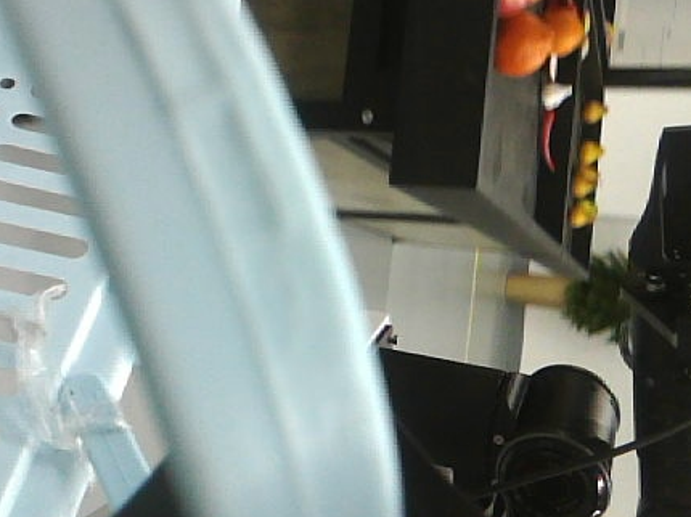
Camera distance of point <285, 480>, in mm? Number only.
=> 58
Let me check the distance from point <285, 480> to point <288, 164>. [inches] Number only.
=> 0.9
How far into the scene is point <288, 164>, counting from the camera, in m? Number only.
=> 0.062
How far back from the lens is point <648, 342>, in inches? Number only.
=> 15.5
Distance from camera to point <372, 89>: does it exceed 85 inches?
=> no
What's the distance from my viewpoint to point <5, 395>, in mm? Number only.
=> 227
